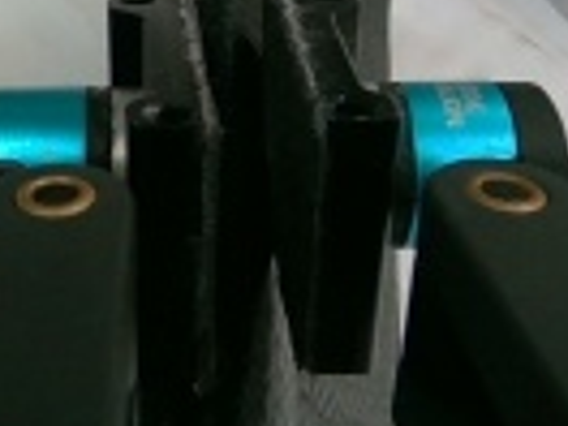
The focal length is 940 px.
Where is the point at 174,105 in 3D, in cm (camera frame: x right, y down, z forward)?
(-1.0, -1.0, 8.7)

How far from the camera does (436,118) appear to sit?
0.092 metres

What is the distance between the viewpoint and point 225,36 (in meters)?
0.107

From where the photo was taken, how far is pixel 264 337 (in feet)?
0.324

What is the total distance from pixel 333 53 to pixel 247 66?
0.61 inches

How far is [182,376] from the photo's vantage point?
0.093m

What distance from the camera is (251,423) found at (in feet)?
0.313

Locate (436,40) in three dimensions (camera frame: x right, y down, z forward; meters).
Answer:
(0.040, -0.046, 0.255)

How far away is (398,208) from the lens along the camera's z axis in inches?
3.60

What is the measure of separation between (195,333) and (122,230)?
2.3cm

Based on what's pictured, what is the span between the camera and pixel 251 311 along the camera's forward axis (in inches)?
3.89

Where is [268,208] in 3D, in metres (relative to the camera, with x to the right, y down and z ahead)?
(-0.002, -0.001, 0.102)

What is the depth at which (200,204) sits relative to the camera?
0.088 m

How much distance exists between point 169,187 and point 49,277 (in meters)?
0.022

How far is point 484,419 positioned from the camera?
0.074 metres

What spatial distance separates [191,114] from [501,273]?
0.031 metres
